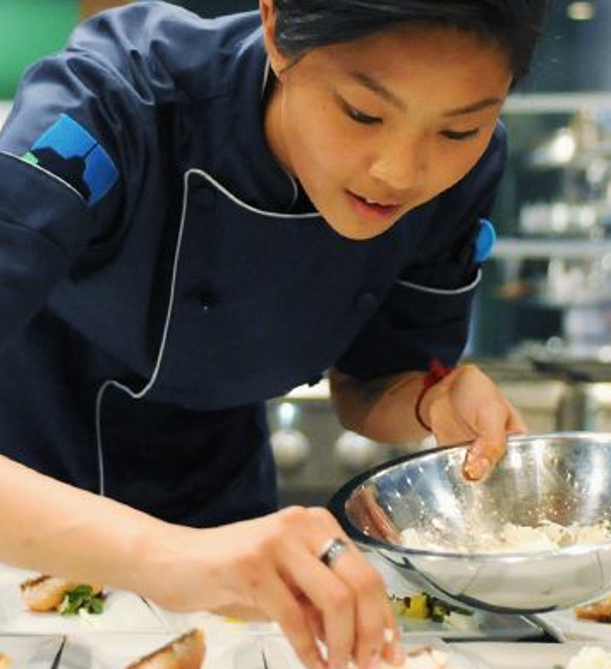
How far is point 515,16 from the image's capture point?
116 centimetres

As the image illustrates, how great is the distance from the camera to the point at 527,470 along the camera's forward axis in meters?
1.51

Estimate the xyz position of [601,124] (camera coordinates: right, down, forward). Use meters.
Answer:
(1.45, -1.03, 6.22)

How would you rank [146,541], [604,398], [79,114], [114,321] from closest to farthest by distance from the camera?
[146,541]
[79,114]
[114,321]
[604,398]

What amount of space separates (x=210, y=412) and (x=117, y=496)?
0.18 meters

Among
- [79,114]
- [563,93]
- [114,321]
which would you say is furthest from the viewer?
[563,93]

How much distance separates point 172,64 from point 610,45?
5.61 metres

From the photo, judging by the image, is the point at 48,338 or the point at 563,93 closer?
the point at 48,338

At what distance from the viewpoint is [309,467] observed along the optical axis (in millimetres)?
3548

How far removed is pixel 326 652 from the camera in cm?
100

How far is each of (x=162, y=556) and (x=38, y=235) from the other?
0.38 meters

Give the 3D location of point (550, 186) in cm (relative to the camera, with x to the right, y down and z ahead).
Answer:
(123, -75, 643)

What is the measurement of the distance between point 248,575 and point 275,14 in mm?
576

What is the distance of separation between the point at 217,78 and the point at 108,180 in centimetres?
24

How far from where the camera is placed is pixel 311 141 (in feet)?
4.08

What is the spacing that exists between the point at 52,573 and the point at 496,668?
0.42 meters

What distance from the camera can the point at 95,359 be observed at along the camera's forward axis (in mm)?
1755

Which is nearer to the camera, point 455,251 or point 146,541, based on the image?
point 146,541

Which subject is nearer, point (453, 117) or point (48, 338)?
point (453, 117)

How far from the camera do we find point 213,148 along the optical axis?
59.8 inches

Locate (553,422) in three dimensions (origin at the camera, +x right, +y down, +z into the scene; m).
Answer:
(0.67, 0.24, 3.51)

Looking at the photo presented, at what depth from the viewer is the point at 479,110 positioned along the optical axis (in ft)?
3.86

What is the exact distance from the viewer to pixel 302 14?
1.19 meters
